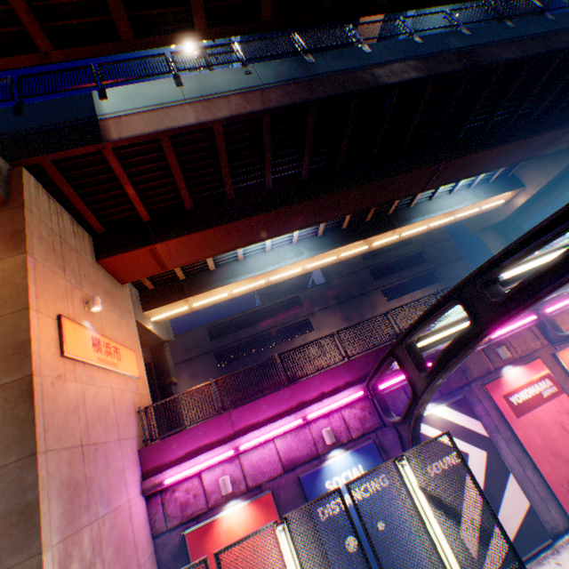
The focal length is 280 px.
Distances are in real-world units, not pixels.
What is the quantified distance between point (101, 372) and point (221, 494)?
5104mm

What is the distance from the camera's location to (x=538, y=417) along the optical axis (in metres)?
9.84

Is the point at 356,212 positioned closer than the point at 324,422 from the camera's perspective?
No

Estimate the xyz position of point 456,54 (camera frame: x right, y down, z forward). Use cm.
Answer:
(714, -954, 1181)

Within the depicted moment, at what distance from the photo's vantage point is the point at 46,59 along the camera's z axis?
6512 mm

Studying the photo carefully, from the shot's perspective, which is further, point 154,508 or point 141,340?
point 141,340

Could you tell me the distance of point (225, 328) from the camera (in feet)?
108

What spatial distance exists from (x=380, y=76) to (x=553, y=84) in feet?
36.2

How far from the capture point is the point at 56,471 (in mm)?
5453

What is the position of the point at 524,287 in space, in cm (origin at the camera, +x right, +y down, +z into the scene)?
(289, 4, 343)

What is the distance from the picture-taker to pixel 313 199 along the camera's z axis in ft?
41.3

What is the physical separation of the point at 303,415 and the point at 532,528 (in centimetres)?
745

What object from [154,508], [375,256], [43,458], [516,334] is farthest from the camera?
[375,256]

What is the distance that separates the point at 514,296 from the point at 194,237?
10656 millimetres

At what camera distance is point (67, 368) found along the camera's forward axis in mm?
6828

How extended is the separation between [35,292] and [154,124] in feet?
19.8

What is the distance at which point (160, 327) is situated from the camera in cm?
1797

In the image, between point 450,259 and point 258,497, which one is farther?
point 450,259

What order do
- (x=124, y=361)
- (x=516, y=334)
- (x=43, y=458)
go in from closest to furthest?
(x=43, y=458)
(x=124, y=361)
(x=516, y=334)

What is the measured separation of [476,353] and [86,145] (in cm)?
1503

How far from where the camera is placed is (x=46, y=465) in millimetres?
5277

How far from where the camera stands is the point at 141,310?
1538 cm

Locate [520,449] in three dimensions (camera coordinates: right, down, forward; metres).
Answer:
(7.90, 5.52, 9.52)
